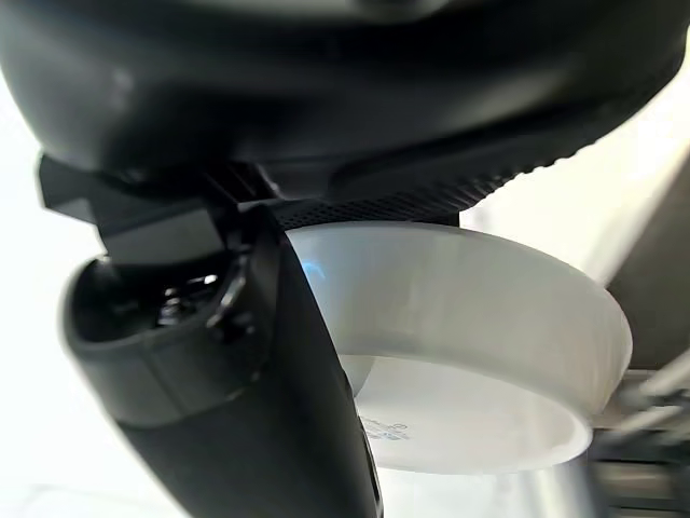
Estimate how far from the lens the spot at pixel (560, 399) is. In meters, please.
roughly 0.108 m
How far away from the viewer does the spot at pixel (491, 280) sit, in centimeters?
roughly 10.2 cm
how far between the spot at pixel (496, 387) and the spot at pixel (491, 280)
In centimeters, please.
roughly 3.4 cm
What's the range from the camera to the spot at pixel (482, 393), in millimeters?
roughly 107 mm
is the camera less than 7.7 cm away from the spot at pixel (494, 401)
no
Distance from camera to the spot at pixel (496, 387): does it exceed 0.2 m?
no
